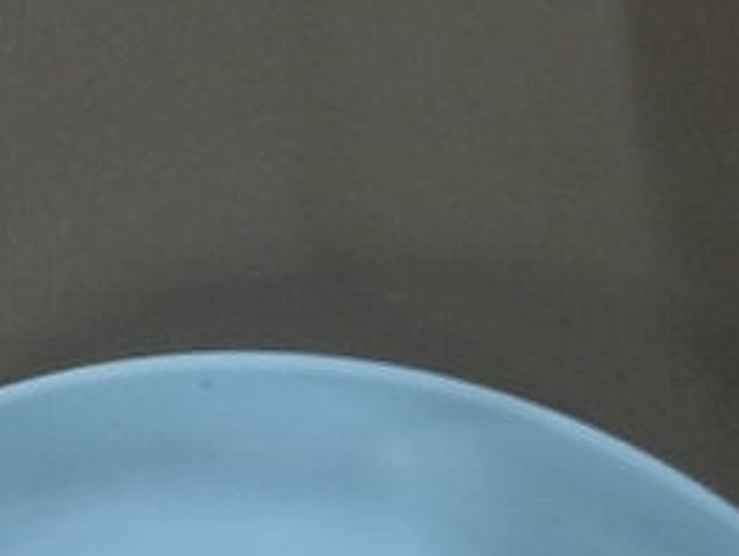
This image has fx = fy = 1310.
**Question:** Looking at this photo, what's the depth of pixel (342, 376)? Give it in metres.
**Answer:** Roughly 0.142 m.

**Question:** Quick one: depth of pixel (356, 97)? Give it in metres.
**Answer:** That's 0.164 m.

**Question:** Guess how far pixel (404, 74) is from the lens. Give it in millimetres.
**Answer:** Approximately 164 mm.

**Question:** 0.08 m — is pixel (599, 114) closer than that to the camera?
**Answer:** no

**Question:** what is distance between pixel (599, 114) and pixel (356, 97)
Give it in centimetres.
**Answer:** My estimate is 3.0 cm.

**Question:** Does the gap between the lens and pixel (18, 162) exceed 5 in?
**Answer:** yes

